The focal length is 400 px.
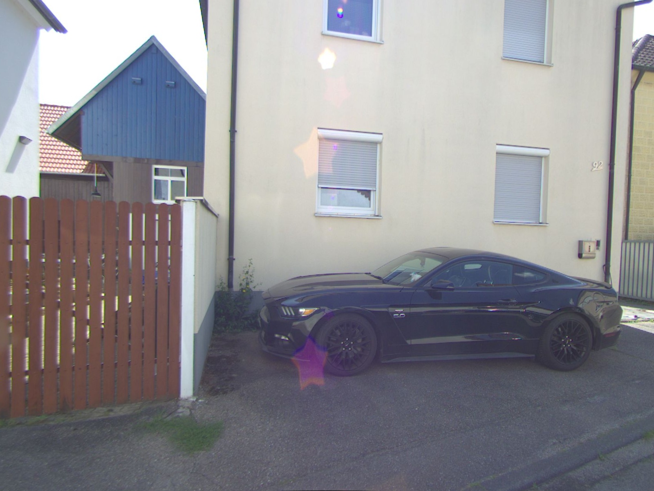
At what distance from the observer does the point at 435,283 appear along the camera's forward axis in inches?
173

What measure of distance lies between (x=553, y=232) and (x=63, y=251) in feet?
25.8

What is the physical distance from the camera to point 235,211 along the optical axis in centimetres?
643

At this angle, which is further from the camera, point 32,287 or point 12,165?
point 12,165

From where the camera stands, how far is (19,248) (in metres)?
3.00

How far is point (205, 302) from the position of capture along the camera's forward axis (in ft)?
16.9

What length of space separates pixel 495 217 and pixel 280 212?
396cm

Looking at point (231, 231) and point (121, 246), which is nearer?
point (121, 246)

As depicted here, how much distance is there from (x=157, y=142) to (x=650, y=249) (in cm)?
1637

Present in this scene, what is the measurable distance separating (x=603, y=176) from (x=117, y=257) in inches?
339

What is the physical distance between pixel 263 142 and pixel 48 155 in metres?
16.7

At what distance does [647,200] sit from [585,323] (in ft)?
35.4

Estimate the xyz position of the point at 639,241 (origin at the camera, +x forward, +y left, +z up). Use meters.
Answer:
(11.28, -8.81, 0.11)

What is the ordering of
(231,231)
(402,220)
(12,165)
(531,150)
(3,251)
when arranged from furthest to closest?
(12,165) > (531,150) > (402,220) > (231,231) > (3,251)

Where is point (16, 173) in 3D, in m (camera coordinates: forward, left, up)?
(9.57, 7.34, 1.64)

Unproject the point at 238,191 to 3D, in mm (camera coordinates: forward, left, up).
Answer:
(6425, 1410, 821)

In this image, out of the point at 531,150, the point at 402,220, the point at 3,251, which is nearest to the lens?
the point at 3,251

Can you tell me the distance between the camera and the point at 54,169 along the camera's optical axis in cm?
1862

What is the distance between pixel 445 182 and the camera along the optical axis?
7.21 m

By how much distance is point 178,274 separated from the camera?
11.3 ft

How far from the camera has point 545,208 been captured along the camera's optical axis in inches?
301

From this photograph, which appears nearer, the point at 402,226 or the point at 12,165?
the point at 402,226

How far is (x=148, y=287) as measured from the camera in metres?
3.36
